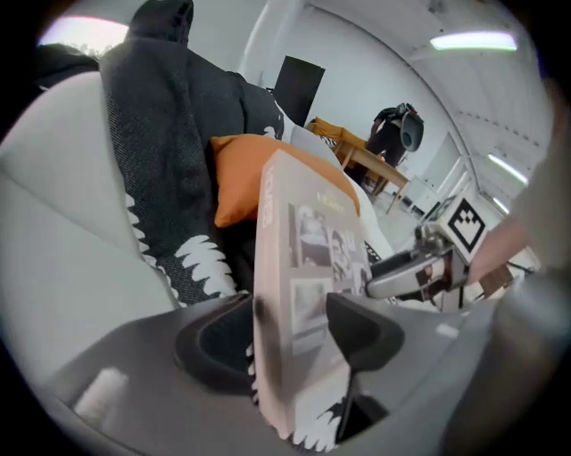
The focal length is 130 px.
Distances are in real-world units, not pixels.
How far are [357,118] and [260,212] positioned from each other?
301.9cm

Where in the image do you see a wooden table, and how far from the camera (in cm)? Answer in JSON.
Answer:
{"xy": [366, 160], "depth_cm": 111.4}

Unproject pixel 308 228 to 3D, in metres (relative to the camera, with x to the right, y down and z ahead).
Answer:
(0.017, 0.000, 0.112)

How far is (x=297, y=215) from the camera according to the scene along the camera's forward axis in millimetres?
110

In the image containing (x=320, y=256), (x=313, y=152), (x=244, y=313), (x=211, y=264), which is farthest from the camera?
(x=313, y=152)

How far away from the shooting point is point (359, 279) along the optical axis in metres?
0.137

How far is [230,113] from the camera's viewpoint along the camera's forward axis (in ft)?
0.774

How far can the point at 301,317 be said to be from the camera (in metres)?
0.085

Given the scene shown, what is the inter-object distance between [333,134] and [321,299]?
2.676 meters

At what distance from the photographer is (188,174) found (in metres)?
0.147

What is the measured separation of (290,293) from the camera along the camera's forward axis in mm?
86

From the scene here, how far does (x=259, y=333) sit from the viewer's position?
82 millimetres

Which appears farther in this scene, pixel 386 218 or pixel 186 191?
pixel 386 218

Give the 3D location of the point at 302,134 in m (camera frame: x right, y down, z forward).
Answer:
(0.052, -0.373, 0.464)

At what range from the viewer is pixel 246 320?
0.233ft

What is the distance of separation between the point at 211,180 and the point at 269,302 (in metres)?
0.185

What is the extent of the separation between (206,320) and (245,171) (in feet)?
0.581

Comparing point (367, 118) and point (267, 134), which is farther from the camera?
point (367, 118)
